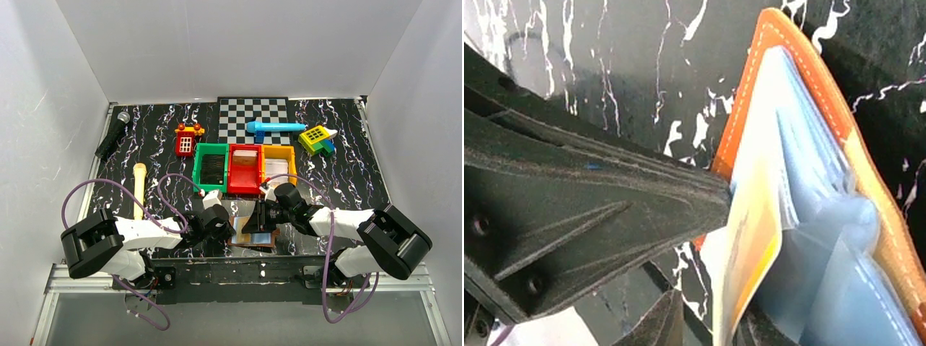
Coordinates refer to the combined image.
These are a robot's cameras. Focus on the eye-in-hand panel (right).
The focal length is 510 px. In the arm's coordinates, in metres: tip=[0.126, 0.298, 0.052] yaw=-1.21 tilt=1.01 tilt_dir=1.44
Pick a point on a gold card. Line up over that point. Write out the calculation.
Gold card: at (757, 231)
Where the gripper would land: (801, 265)
Offset right in the picture: about 0.016 m (as if seen from straight overhead; perspective puts the point's pixel left of the landing spot)
Offset up in the picture: about 0.028 m
Picture right, in the arm's axes = (cos(yaw), sin(yaw)) = (cos(-1.21), sin(-1.21)) = (0.353, -0.936)
Picture up, in the arm's axes = (-sin(yaw), cos(yaw)) = (0.936, 0.353)
Move = offset right * picture right + offset up * picture up = 0.016 * (0.353, -0.936) + 0.028 * (0.936, 0.353) = (0.032, -0.005) m
Goal = tip + move = (0.126, 0.298) + (0.032, -0.005) = (0.158, 0.293) m
Distance to move = sqrt(0.032^2 + (-0.005)^2) = 0.032 m
Already lined up (within 0.02 m)? 0.032 >= 0.02, so no
